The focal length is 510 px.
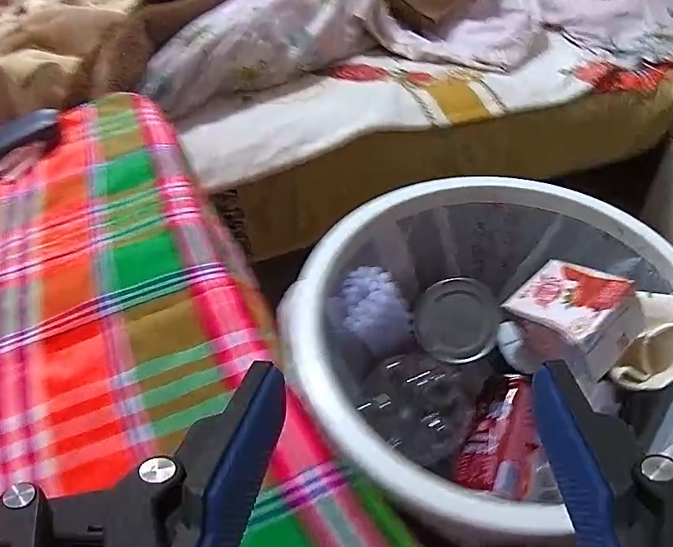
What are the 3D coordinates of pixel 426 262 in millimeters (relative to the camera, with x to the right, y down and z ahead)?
(63, -8, 350)

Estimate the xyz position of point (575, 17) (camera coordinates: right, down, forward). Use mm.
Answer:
(518, -571, 929)

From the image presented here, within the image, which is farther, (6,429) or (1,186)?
(1,186)

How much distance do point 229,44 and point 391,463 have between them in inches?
23.74

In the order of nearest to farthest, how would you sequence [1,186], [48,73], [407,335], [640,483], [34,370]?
[640,483] < [34,370] < [407,335] < [1,186] < [48,73]

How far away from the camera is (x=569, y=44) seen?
91.6cm

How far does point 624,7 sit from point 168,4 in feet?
3.102

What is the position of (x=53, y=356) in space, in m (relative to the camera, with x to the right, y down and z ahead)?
(-0.153, 0.045, 0.238)

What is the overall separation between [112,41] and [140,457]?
56.3 centimetres

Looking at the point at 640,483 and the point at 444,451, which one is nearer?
the point at 640,483

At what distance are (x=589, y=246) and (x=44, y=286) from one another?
35.8 cm

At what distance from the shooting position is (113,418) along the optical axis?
214 millimetres

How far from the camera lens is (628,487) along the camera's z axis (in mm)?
66

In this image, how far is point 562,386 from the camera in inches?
3.85

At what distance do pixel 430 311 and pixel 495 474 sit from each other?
0.342 ft

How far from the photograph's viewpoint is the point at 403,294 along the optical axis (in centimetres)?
35.2

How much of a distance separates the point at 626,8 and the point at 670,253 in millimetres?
945

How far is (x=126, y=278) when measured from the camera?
279mm

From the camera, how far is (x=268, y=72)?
691 mm

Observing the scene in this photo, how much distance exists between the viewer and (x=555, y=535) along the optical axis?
0.161 meters

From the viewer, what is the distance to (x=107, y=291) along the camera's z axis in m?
0.272

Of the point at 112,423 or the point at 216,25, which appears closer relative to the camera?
the point at 112,423

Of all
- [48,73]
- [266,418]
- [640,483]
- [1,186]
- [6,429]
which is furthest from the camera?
[48,73]
